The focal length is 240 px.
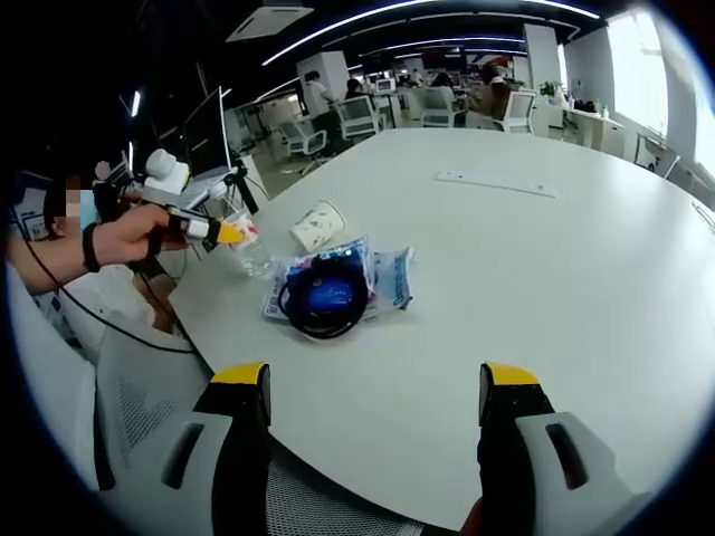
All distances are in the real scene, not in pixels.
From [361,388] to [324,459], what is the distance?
3.37 inches

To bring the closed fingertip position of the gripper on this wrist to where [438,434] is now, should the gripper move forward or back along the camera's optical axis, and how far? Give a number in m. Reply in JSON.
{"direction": "forward", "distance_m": 0.032}

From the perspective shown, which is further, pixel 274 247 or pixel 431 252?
pixel 274 247

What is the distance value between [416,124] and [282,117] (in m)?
3.079

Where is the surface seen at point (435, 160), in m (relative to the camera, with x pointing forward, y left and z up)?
(0.612, -0.193, 0.290)

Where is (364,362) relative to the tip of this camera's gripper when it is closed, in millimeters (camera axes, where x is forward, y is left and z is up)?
(107, 14, -51)

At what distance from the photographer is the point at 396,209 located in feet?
1.470

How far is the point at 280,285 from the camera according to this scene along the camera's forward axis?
32.8cm

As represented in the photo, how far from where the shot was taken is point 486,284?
10.64 inches

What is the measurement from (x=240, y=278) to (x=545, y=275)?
0.500 meters

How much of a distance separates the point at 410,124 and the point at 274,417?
5193 mm

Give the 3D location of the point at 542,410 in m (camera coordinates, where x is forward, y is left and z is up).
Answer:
(0.053, -0.062, -0.053)

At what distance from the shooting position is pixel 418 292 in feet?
0.949

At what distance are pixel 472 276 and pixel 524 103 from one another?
7.941 ft

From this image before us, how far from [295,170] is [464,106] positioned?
103.33 inches

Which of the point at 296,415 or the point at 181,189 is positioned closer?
the point at 296,415

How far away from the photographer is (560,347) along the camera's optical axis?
178 millimetres

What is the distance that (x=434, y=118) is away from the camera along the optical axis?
2341mm

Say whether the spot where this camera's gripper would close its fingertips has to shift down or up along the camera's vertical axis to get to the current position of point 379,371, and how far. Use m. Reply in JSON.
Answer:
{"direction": "down", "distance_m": 0.057}

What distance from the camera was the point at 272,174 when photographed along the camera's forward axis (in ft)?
12.002

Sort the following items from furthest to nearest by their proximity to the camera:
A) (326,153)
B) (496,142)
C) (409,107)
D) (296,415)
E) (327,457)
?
(409,107) → (326,153) → (496,142) → (296,415) → (327,457)

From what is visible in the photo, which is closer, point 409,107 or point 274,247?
point 274,247

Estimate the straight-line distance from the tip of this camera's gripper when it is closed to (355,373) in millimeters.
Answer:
119

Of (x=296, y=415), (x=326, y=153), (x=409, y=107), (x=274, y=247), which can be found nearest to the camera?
(x=296, y=415)

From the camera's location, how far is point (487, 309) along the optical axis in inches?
9.59

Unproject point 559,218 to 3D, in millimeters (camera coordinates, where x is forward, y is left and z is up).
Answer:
(323, -352, 80)

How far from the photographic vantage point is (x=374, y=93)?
2.868 metres
